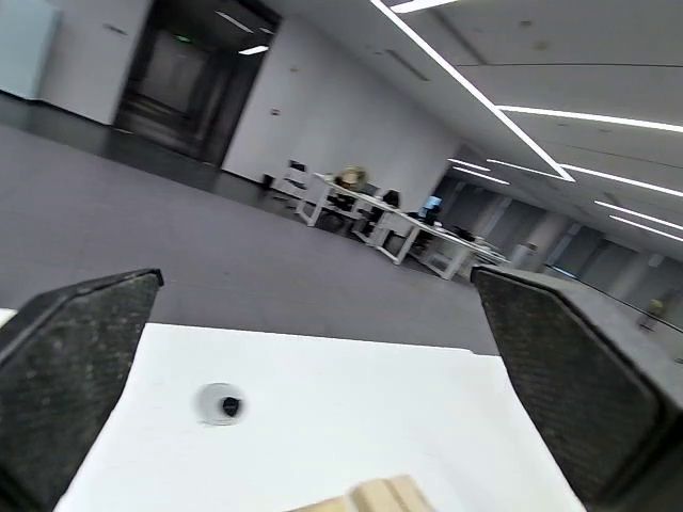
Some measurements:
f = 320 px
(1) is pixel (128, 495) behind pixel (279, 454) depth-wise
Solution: No
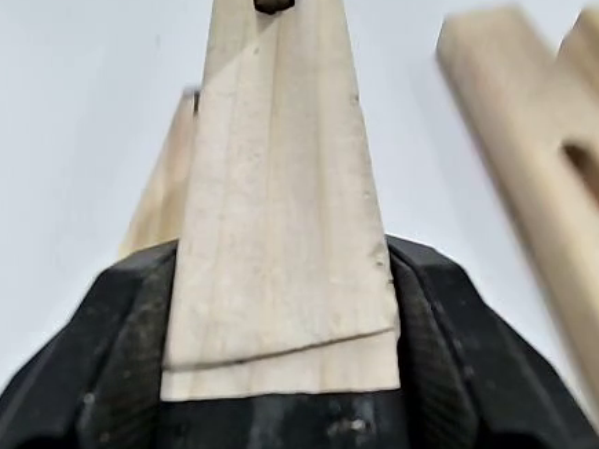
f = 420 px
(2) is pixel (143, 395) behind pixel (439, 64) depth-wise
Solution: No
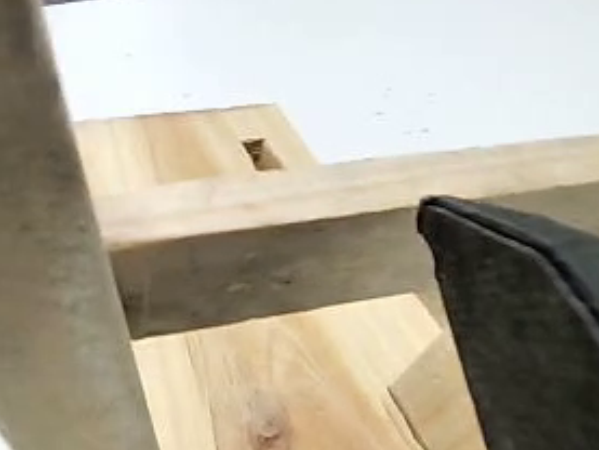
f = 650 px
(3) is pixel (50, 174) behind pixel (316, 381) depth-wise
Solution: No
